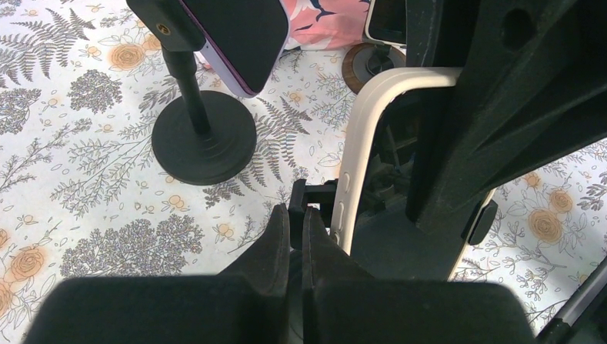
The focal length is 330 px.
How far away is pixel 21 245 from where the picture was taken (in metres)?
0.312

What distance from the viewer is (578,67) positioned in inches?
3.79

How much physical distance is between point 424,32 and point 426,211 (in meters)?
0.062

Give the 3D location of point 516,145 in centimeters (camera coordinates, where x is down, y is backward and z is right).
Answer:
(-0.9, -11.3, 7.3)

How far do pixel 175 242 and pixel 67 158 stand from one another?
0.152 meters

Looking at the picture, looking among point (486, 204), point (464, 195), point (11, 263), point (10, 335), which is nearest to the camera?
point (464, 195)

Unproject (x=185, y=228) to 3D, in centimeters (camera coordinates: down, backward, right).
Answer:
(5.6, -33.2, -11.8)

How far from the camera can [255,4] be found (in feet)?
0.692

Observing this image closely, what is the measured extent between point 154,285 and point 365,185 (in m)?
0.086

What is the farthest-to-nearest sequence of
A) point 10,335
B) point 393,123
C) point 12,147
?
point 12,147 > point 10,335 > point 393,123

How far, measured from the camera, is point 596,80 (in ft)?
0.305

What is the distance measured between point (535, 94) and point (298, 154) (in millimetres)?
284

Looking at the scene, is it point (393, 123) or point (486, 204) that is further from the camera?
point (486, 204)

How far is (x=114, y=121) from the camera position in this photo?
1.209ft

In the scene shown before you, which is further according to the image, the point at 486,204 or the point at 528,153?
the point at 486,204

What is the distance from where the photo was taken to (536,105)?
0.101 m

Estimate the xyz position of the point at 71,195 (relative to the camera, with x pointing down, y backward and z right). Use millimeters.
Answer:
(23, -333, -236)

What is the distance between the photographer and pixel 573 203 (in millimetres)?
381

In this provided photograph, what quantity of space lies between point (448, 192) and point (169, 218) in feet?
0.946

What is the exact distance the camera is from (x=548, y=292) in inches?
13.37

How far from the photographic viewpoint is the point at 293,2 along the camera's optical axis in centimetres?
41.7

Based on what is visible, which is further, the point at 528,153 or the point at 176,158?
the point at 176,158

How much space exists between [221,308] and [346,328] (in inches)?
0.49
